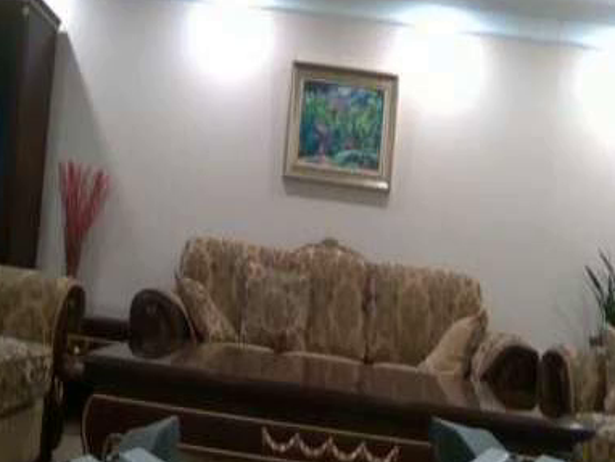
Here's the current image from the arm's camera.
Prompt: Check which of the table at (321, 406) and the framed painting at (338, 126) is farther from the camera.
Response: the framed painting

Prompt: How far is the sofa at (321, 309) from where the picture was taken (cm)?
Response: 341 cm

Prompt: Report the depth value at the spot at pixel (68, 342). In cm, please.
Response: 254 cm

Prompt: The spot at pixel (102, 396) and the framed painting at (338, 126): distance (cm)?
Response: 253 cm

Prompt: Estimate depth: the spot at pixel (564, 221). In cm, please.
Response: 380 cm

